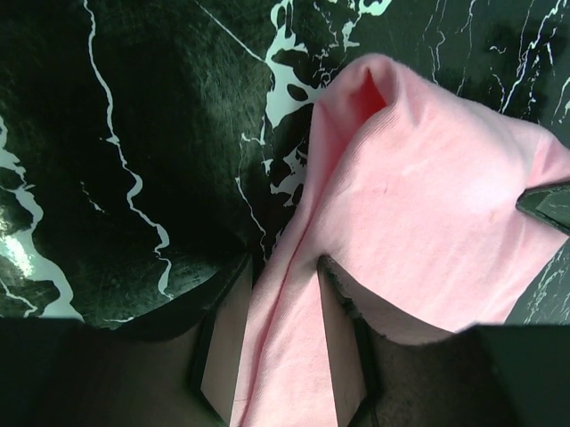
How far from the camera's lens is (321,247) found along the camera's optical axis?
0.151 meters

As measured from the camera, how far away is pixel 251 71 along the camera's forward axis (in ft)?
0.378

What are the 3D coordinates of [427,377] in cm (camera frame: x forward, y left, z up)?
(4.6, -1.9, -2.2)

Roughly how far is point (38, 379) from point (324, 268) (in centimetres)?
10.9

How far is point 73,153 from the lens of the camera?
100mm

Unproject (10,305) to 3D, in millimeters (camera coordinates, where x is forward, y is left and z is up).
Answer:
(110, 89, -29)

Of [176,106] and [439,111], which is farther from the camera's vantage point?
[439,111]

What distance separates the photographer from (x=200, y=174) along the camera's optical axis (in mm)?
123

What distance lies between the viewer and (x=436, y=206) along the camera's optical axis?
185mm

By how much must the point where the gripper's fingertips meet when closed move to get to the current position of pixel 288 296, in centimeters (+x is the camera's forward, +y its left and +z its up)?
(0.6, -0.3, -1.6)

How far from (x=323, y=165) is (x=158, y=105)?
0.063m

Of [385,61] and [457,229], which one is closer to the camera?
[385,61]

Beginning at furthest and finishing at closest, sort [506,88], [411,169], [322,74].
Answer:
[506,88]
[411,169]
[322,74]

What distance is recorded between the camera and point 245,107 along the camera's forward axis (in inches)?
4.72

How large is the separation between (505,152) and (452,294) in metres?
0.101

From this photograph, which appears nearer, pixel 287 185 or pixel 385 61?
pixel 385 61

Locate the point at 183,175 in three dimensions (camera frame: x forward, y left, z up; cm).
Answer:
(12.0, 3.6, 1.4)

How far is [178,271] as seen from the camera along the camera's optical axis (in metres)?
0.137

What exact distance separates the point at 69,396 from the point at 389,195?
0.149 meters

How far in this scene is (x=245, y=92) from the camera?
0.385 ft

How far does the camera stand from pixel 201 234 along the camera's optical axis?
13.5cm

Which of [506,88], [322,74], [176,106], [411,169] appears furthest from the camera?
[506,88]

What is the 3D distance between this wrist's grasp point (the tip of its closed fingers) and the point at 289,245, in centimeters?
0.9

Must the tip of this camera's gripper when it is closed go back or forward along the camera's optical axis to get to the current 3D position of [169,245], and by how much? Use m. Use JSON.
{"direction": "back", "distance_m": 0.019}

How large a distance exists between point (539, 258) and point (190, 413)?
28.2 centimetres

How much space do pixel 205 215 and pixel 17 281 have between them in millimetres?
62

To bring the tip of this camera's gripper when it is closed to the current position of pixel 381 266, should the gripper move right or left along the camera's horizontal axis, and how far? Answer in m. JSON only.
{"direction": "right", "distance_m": 0.053}
